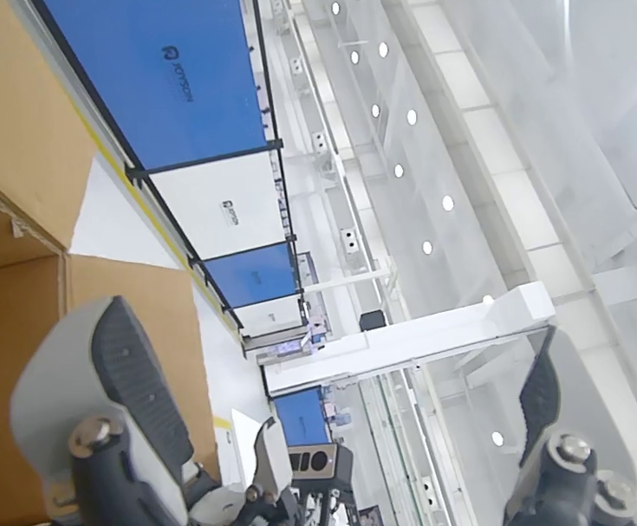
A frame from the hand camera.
larger camera distance pixel (86,3) or pixel (111,111): pixel (111,111)
pixel (223,259) → pixel (111,111) length: 2.07 meters
pixel (223,259) or pixel (217,94) in front: pixel (217,94)
distant one of pixel (216,100), pixel (250,233): pixel (250,233)
camera-to-pixel (6,36) distance: 0.32 meters
distance pixel (250,233) to pixel (216,100): 1.58 meters
